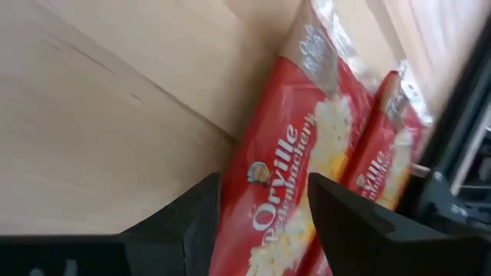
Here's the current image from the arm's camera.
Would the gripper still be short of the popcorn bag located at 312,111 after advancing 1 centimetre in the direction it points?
Yes.
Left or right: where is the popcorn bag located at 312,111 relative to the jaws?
right
